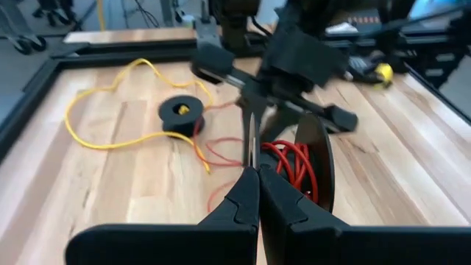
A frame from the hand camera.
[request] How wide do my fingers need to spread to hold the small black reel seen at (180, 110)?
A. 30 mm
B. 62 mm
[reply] B. 62 mm
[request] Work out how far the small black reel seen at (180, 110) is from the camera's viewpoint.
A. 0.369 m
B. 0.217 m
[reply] A. 0.369 m
